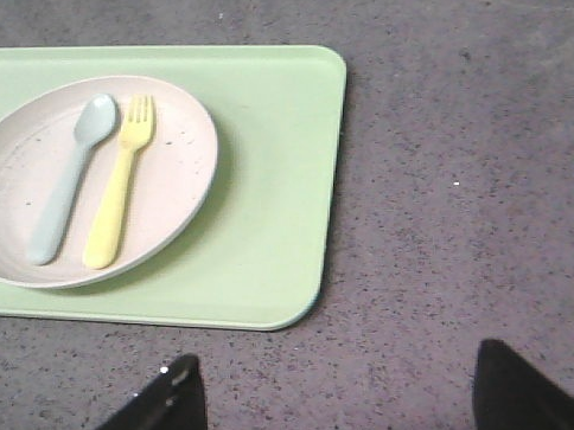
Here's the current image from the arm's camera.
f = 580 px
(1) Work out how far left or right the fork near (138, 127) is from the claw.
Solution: Left 16.4 cm
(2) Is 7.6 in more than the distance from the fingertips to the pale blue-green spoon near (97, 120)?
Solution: No
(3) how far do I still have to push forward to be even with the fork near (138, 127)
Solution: Roughly 37.5 cm
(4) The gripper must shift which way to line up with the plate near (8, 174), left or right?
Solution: Left
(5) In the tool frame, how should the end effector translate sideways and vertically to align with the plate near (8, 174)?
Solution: Left 26.1 cm and down 5.0 cm
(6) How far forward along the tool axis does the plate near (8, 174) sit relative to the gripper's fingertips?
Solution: Roughly 35.0 cm
